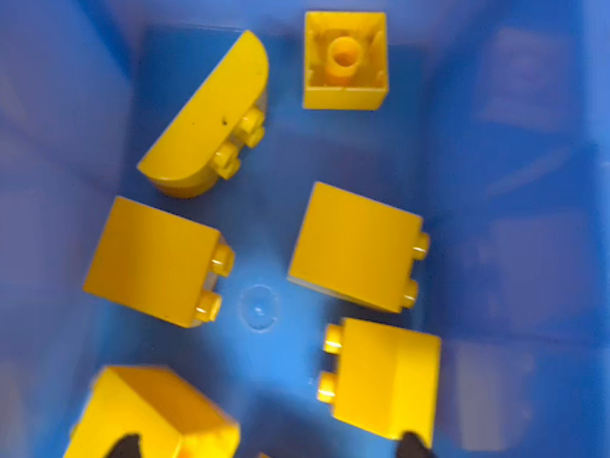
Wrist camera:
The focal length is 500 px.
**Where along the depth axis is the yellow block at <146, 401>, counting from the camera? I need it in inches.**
around 6.0 in

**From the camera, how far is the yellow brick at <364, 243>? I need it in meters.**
around 0.171 m

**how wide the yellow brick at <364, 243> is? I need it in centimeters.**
around 3.9 cm

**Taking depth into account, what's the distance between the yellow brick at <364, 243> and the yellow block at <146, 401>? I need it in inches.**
around 3.3 in

